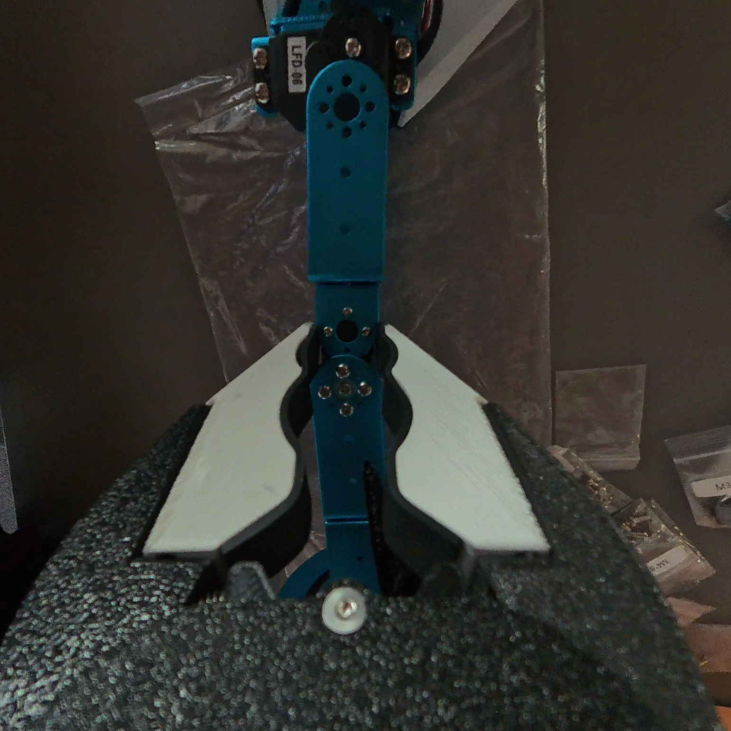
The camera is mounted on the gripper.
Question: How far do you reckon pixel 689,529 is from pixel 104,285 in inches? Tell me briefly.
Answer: Roughly 14.0 inches in a straight line.

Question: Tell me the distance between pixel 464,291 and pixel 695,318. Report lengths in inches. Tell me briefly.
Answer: I get 4.1 inches.

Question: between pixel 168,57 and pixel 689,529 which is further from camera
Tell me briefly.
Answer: Pixel 689,529.

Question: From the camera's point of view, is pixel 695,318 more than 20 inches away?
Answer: No.

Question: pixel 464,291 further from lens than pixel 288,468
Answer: Yes.

